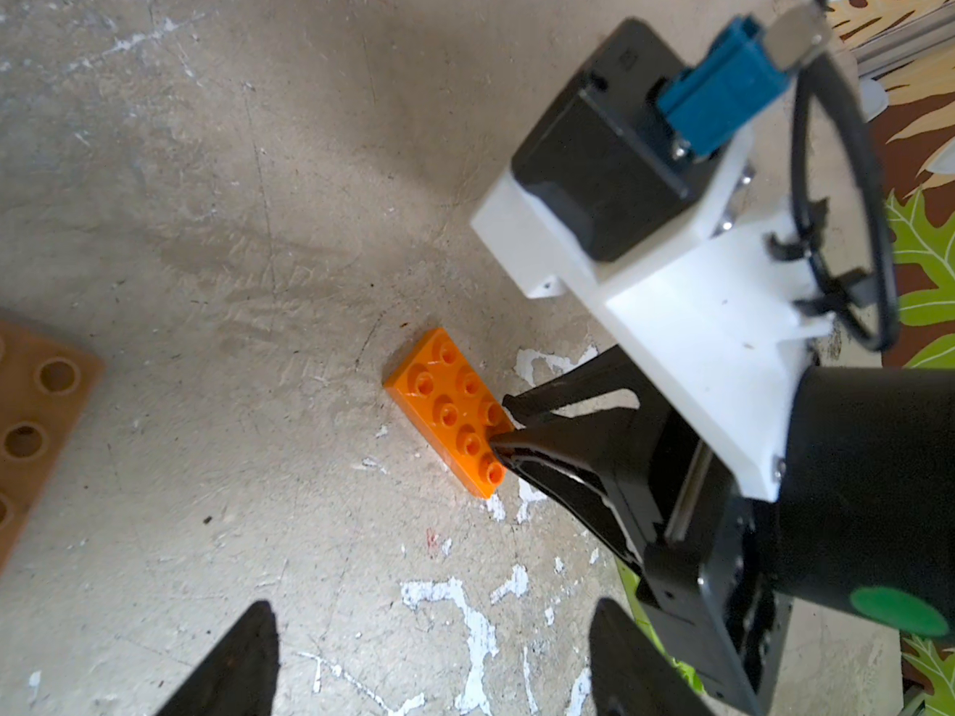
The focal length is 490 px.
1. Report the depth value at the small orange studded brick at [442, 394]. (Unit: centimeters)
Depth: 19.1 cm.
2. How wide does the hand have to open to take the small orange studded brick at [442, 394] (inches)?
Around 1.3 in, I'd say.
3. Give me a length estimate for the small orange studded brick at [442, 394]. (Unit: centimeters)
Best guess, 6.1 cm.
